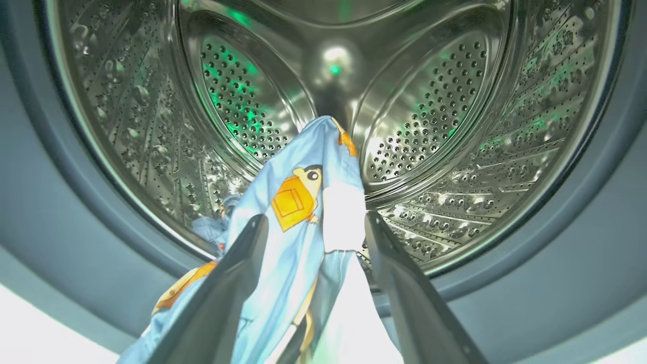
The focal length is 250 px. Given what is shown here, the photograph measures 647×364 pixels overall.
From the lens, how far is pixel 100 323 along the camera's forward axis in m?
0.119

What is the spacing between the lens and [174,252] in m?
0.175

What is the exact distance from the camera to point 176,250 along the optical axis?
0.581ft

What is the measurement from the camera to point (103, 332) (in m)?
0.118

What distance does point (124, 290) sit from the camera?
137 mm

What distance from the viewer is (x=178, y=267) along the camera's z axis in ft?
0.562

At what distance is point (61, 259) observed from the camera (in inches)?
4.52

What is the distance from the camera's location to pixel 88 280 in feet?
0.406

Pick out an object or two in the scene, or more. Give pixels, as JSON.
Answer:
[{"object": "clothes", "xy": [298, 202]}]
